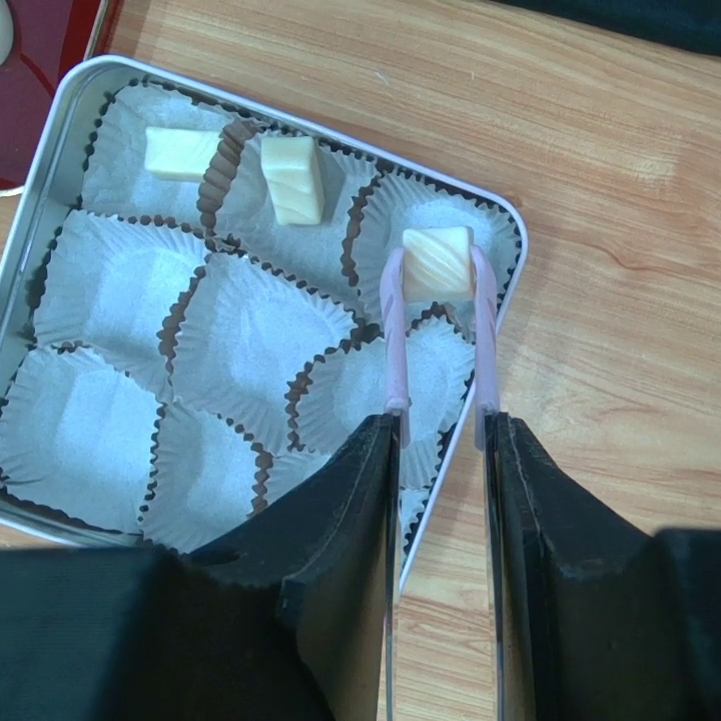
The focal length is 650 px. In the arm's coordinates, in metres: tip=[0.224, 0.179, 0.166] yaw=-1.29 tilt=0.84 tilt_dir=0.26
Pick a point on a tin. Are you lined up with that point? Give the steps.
Tin: pixel (4, 331)
Going straight down, the gripper lands at: (434, 387)
Error right in the picture ≈ -0.166 m
Error up in the picture ≈ 0.024 m
Picture right, in the arm's axes = (cos(yaw), sin(yaw)) = (cos(-1.29), sin(-1.29)) = (0.277, -0.961)
Picture up, in the arm's axes = (-sin(yaw), cos(yaw)) = (0.961, 0.277)
Move = error right × picture right + error up × picture up = -0.166 × (0.277, -0.961) + 0.024 × (0.961, 0.277) = (-0.023, 0.166) m
Goal = tip + move = (0.224, 0.179) + (-0.023, 0.166) = (0.201, 0.345) m
Length of the move = √((-0.023)² + 0.166²) = 0.168 m
Lined up (within 0.02 m)? 0.168 ≥ 0.02, so no
